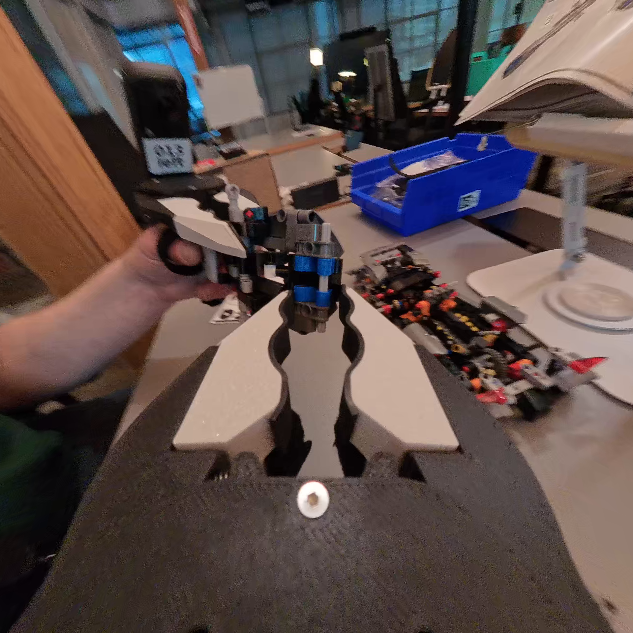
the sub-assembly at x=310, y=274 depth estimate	0.142 m
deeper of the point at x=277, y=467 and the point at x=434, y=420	The point at x=277, y=467
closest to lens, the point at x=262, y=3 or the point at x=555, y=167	The point at x=555, y=167
